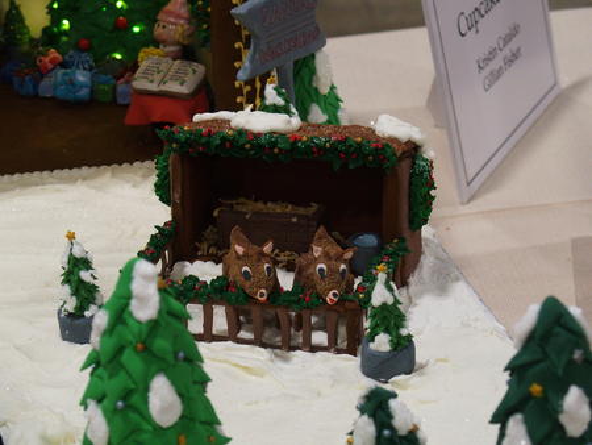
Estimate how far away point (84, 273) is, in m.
1.201
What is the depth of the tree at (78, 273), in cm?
121.5
